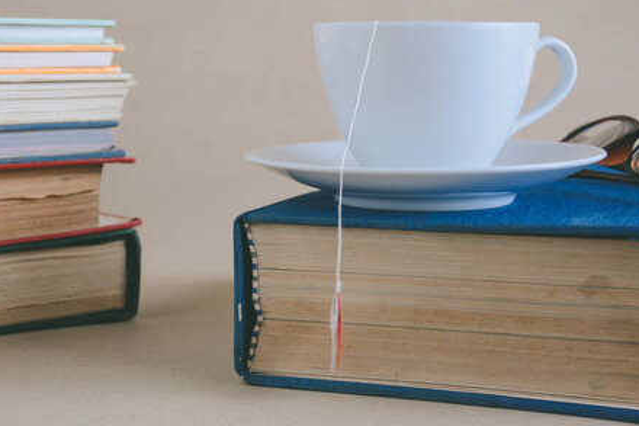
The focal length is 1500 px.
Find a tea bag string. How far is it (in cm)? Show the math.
Position in the image: (337, 285)
Endpoints: (331, 370), (375, 21)
Span in the image = √((375 − 331)² + (370 − 21)²) = 352 px
Real span ≈ 13.1 cm
Distance from the camera = focal length × real span ÷ span in the image = 1500 × 13.1 ÷ 352 = 55.8 cm
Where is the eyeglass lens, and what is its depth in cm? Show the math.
Position in the image: (604, 133)
Endpoints: (568, 140), (638, 124)
Span in the image = √((638 − 568)² + (140 − 124)²) = 72 px
Real span ≈ 3.6 cm
Distance from the camera = focal length × real span ÷ span in the image = 1500 × 3.6 ÷ 72 = 75.0 cm
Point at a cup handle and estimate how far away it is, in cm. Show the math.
Position in the image: (559, 85)
Endpoints: (511, 134), (568, 47)
Span in the image = √((568 − 511)² + (134 − 47)²) = 104 px
Real span ≈ 4.5 cm
Distance from the camera = focal length × real span ÷ span in the image = 1500 × 4.5 ÷ 104 = 64.9 cm
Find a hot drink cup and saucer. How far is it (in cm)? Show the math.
Position in the image: (432, 115)
Endpoints: (246, 156), (568, 92)
Span in the image = √((568 − 246)² + (156 − 92)²) = 328 px
Real span ≈ 13.2 cm
Distance from the camera = focal length × real span ÷ span in the image = 1500 × 13.2 ÷ 328 = 60.4 cm
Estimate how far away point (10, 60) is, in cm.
68.4
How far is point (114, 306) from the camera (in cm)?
72.1
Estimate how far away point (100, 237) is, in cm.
71.4
